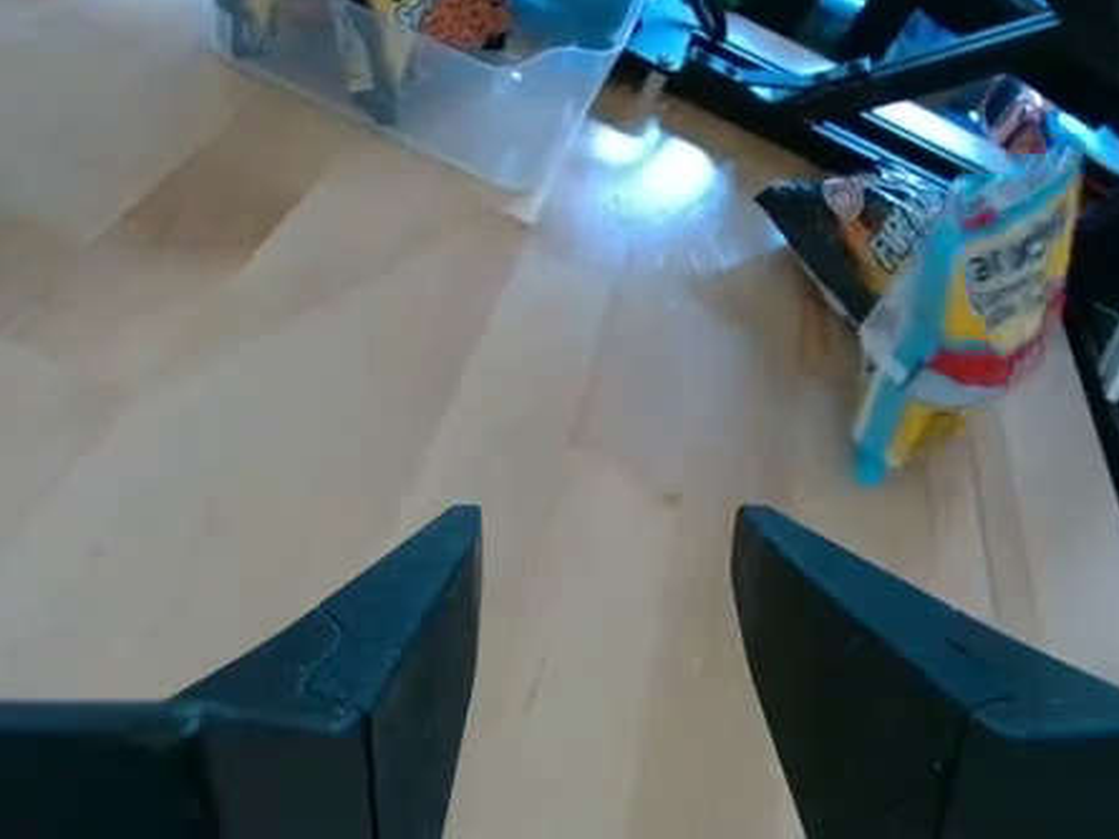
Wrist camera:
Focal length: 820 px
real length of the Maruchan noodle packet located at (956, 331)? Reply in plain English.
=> Somewhere around 0.153 m.
